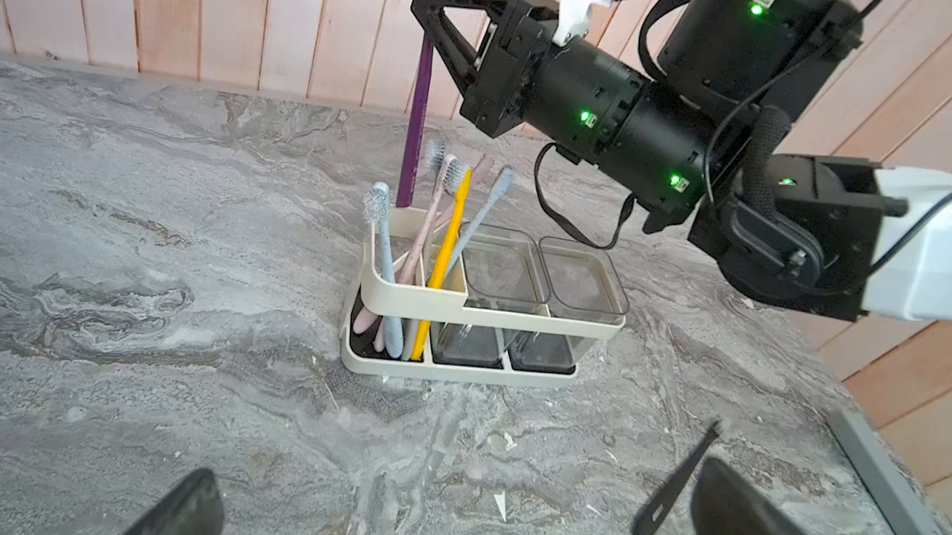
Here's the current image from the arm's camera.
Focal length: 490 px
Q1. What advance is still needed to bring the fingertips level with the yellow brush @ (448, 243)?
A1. That'd be 23.6 centimetres.

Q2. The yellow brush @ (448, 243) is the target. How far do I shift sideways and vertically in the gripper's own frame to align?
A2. It's 0.6 centimetres to the left and 9.2 centimetres down in the gripper's frame.

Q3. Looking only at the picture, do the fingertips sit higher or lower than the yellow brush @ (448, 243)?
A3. The fingertips are lower in the picture.

